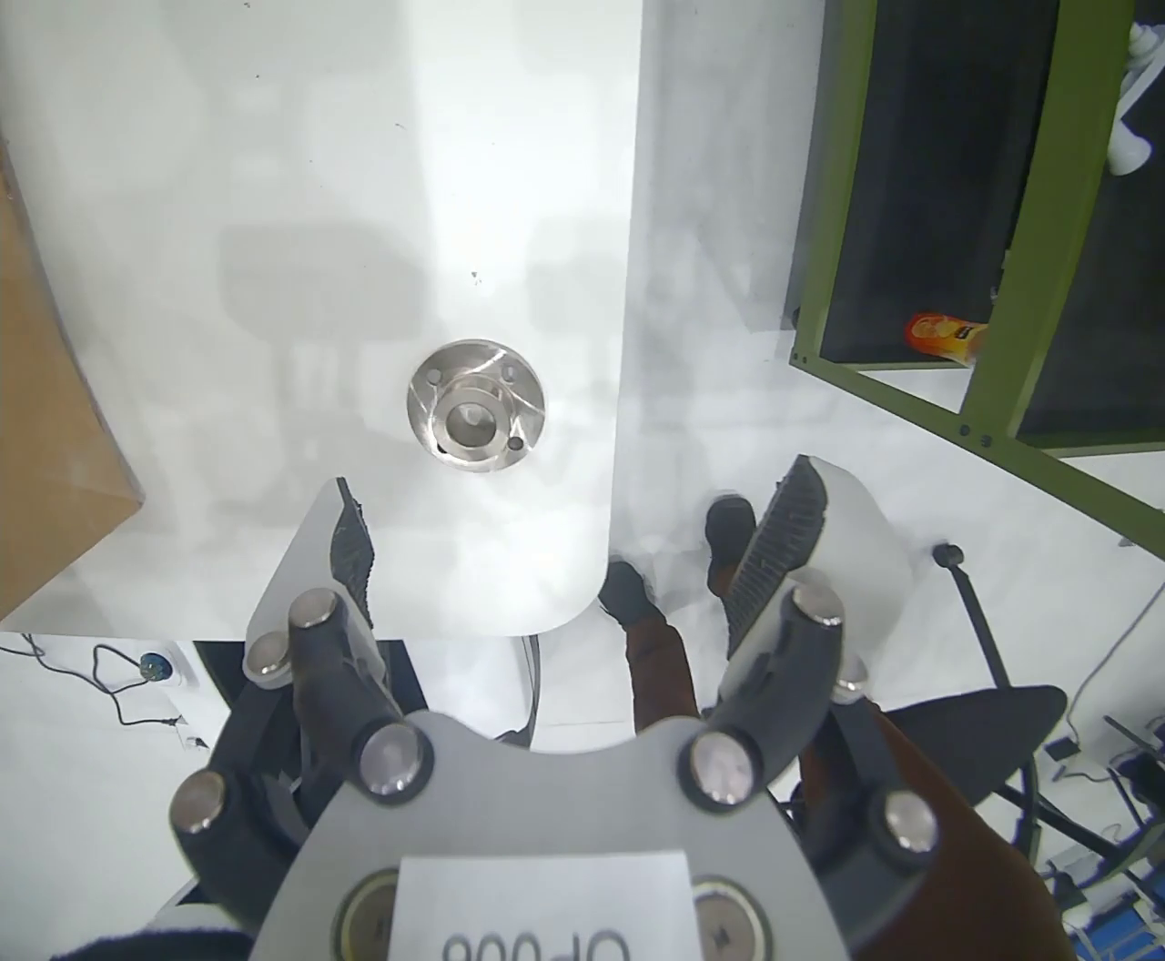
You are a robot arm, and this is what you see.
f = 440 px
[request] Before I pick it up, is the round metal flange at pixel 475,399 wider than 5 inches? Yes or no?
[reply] no
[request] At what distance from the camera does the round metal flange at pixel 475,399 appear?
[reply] approximately 174 millimetres
